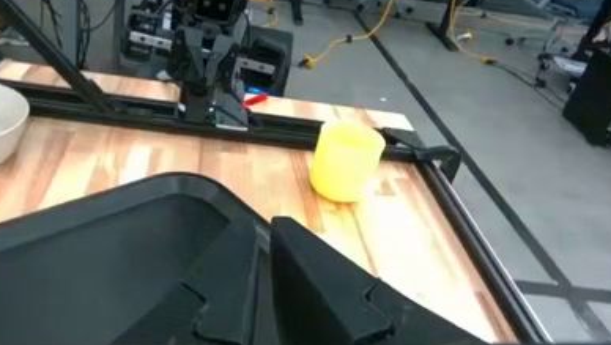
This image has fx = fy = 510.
The additional distance from the camera to the point at (435,93), beyond the point at (134,180), is 2913 millimeters.
In the comparison between the point at (515,68) and the point at (540,222), the closer to the camera is the point at (540,222).
The distance from the camera to the point at (159,202) comes out to 625 millimeters.
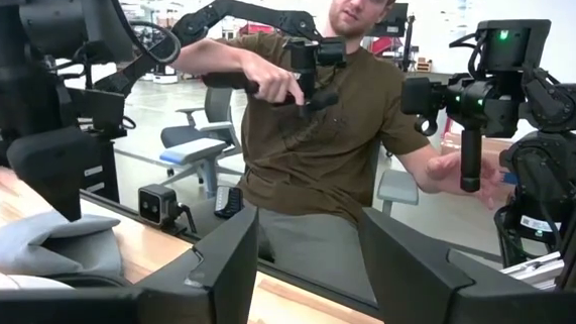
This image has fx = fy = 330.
The additional distance from the camera to the point at (527,233), beyond the point at (566,245), is 191 millimeters.
In the comparison between the point at (442,229) and the point at (92,10), the closer to the camera is the point at (92,10).
The distance from the camera to the point at (281,194) comes out to 787 millimeters.
